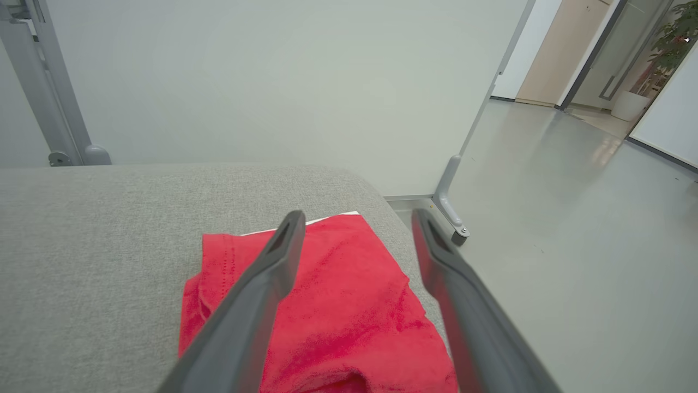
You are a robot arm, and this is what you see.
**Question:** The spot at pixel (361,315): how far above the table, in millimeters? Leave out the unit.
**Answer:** 40

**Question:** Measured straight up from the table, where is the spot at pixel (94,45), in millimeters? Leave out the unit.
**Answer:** 72

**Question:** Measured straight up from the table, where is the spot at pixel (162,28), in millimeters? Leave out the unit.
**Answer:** 117

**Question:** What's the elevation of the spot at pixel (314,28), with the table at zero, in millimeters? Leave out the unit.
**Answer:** 173

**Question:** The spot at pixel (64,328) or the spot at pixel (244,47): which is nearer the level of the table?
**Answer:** spot at pixel (64,328)

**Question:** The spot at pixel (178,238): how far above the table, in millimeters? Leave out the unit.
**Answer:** 0

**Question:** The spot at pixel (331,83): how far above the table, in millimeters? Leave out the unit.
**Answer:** 74

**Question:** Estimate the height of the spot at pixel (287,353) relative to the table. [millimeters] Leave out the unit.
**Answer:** 44

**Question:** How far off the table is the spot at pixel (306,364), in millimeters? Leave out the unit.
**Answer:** 38

